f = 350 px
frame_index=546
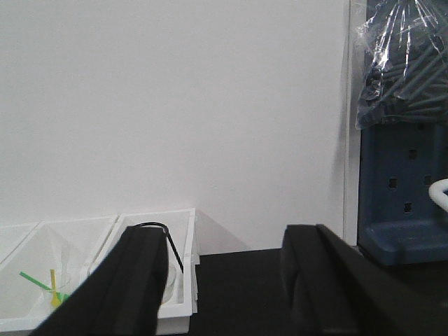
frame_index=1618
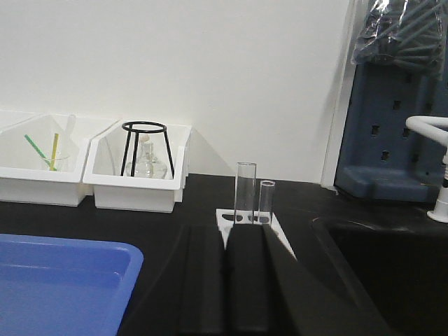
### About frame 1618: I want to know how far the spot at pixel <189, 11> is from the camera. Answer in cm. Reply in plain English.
The distance between the camera and the spot at pixel <189, 11> comes out to 70.3cm.

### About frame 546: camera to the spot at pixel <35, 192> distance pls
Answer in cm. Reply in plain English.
The picture puts the spot at pixel <35, 192> at a depth of 69.8cm.

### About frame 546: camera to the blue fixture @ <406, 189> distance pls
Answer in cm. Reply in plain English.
In camera coordinates, the blue fixture @ <406, 189> has a depth of 69.9cm.

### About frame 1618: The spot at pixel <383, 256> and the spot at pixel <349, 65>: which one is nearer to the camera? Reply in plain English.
Between the spot at pixel <383, 256> and the spot at pixel <349, 65>, the one closer to the camera is the spot at pixel <383, 256>.

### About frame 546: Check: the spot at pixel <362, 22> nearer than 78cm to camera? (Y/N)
Y

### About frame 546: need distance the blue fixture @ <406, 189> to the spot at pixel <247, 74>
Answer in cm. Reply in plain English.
The Euclidean distance from the blue fixture @ <406, 189> to the spot at pixel <247, 74> measures 39.0cm.

